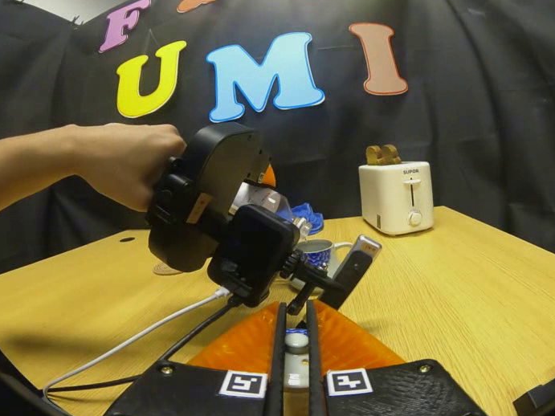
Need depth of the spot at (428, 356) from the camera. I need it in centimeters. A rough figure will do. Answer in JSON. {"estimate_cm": 16}
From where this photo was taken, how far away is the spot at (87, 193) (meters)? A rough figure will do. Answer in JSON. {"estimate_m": 0.76}
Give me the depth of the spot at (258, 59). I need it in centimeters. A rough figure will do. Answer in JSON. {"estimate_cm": 67}
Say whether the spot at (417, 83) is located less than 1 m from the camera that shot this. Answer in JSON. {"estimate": true}
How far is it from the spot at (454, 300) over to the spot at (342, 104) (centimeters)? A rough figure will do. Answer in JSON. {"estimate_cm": 64}
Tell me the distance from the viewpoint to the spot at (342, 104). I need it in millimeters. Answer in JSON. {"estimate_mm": 665}
